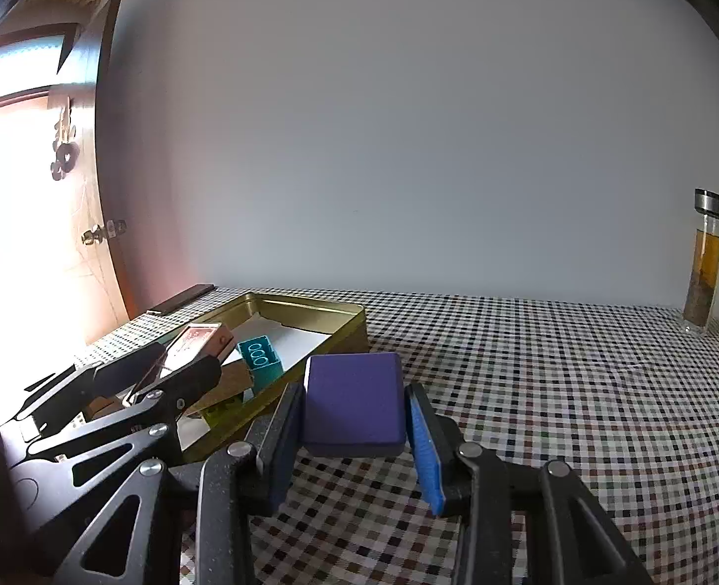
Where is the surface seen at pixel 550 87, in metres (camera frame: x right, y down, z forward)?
(0.280, -0.305, 0.303)

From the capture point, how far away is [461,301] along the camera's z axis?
0.438 m

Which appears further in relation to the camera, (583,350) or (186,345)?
(583,350)

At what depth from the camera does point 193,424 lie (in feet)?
0.726

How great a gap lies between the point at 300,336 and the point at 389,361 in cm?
26.7

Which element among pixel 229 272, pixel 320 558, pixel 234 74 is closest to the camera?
pixel 320 558

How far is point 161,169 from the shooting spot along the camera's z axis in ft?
2.110

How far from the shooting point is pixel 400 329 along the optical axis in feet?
1.230

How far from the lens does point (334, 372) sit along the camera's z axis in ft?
0.363

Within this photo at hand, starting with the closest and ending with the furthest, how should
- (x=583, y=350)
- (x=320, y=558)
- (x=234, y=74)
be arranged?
(x=320, y=558)
(x=583, y=350)
(x=234, y=74)

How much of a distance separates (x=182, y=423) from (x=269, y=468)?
21.9 centimetres

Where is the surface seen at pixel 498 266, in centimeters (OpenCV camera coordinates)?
(21.3, -4.1, 43.1)

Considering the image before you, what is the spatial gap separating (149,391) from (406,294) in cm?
41.4

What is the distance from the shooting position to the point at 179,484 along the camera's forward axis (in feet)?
0.186

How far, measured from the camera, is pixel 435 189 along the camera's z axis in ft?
1.417

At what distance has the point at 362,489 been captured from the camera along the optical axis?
164 millimetres

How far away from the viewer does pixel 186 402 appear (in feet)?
0.381

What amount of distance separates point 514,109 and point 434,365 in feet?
1.233

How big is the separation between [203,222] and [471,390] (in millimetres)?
662

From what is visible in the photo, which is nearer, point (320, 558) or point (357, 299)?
point (320, 558)

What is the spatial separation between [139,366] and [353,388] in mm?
131

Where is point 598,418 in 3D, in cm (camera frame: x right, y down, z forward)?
(20.1, 10.1, 17.8)

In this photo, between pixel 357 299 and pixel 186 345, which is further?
pixel 357 299
